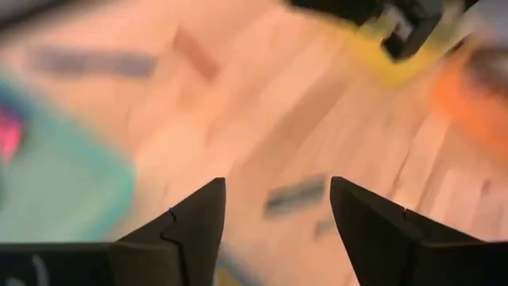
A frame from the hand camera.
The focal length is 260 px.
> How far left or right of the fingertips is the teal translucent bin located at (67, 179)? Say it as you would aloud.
left two hundred five millimetres
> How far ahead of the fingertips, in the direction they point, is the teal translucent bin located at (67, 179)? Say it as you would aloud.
one hundred thirty-eight millimetres
